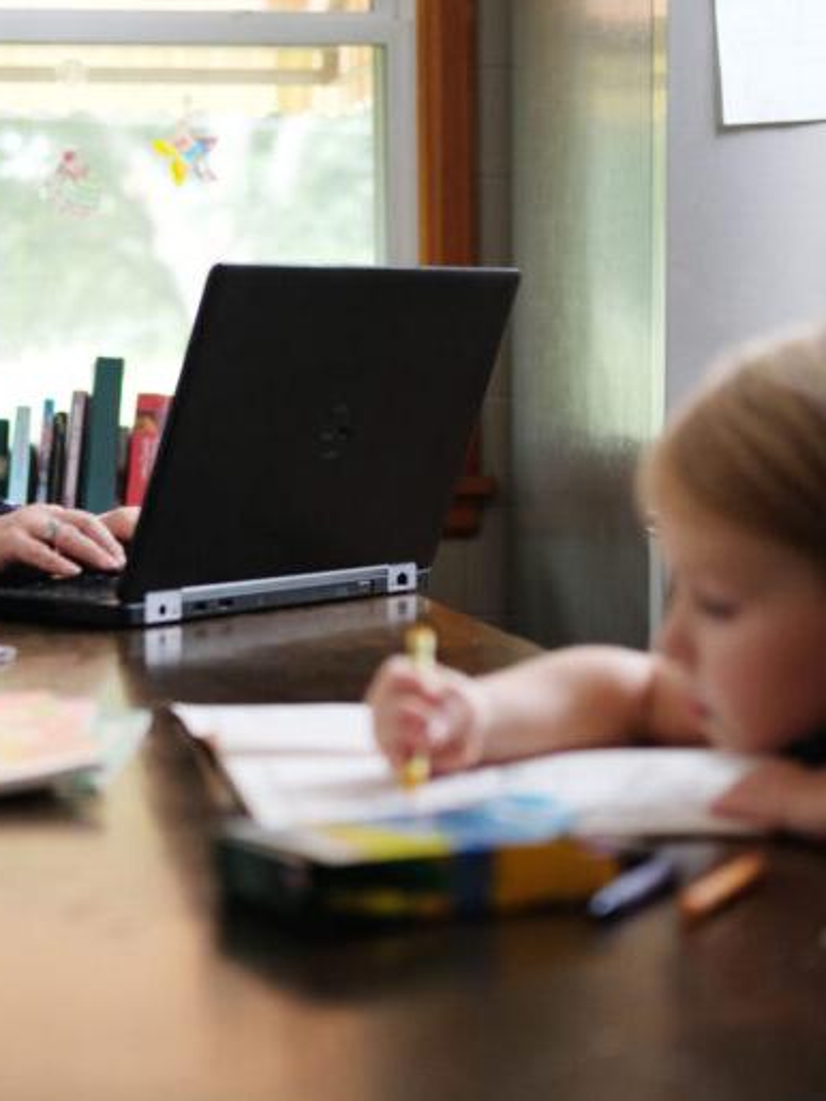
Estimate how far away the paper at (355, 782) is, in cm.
82.6
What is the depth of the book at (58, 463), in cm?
301.0
